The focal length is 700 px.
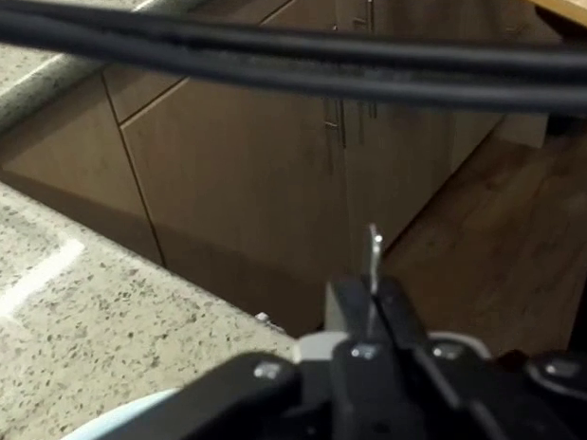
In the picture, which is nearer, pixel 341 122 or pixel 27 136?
pixel 27 136

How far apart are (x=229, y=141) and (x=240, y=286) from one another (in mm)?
254

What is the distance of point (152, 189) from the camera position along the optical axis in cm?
80.5

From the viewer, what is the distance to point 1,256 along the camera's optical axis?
0.430 metres

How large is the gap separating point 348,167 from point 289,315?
278 mm

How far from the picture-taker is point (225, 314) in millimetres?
379

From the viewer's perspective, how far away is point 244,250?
102.0 cm

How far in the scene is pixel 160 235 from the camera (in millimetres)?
848

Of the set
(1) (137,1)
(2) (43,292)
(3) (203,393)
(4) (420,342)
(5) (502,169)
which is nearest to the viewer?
(3) (203,393)

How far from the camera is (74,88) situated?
2.161 feet

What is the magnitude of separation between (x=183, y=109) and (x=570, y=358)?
0.714m

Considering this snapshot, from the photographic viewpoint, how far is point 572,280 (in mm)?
1486

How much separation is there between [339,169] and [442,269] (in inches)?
18.74

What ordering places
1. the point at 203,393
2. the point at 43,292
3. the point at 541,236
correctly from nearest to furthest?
the point at 203,393, the point at 43,292, the point at 541,236

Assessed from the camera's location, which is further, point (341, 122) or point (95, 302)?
point (341, 122)

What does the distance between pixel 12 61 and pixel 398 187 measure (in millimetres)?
915

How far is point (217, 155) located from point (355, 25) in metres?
0.317

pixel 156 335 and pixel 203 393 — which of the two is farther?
pixel 156 335

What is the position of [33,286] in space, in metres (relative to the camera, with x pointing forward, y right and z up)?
(0.407, -0.156, -0.040)

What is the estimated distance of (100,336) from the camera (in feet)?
1.230

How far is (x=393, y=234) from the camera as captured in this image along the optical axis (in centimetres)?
147.9

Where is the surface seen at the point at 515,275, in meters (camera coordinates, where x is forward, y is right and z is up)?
(1.509, 0.468, -0.120)

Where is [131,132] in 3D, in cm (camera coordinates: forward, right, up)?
(74.4, -17.5, 9.4)
